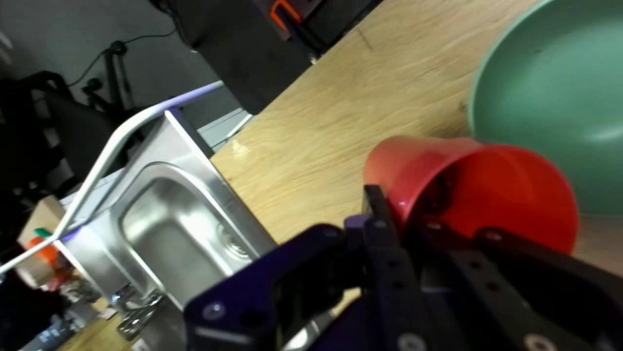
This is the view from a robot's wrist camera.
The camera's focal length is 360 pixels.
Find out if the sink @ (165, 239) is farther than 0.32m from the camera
yes
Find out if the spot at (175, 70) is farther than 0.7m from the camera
yes
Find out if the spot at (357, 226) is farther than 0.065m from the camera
yes
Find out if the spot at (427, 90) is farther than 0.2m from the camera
yes
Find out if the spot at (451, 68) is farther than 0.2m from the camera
yes
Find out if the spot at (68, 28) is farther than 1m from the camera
yes
